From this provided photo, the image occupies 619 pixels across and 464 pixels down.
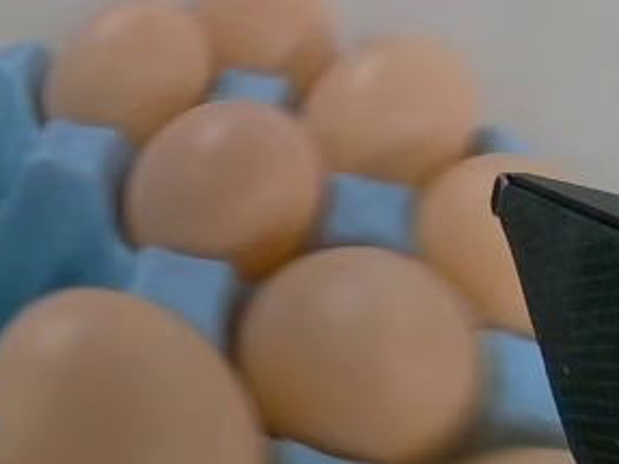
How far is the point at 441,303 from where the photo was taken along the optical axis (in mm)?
156

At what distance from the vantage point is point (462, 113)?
0.665ft

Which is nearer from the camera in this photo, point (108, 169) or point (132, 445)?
point (132, 445)

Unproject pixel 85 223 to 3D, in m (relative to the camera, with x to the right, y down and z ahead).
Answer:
(-0.049, -0.002, 0.181)

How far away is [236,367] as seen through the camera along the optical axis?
0.530ft

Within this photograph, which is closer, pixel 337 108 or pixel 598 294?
pixel 598 294

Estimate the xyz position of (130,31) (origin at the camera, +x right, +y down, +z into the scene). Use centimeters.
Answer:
(-4.4, -4.9, 20.1)

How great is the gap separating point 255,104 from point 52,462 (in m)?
0.087

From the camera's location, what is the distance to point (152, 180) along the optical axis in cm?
17.7

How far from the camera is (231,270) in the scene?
17.0 cm

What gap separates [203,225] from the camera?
0.172m

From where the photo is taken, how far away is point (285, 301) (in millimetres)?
158

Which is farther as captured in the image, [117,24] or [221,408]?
[117,24]

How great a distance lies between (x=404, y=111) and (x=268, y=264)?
51 mm

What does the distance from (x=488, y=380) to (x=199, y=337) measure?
53mm

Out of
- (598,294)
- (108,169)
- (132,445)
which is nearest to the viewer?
(598,294)

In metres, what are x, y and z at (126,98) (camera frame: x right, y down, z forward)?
(-0.043, -0.031, 0.195)

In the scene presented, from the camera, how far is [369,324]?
0.496ft

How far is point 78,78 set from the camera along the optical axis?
197 millimetres

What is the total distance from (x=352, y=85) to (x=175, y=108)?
42 millimetres

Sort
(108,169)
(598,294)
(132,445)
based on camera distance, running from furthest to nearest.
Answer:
(108,169) → (132,445) → (598,294)

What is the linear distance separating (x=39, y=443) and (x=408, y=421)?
0.200ft
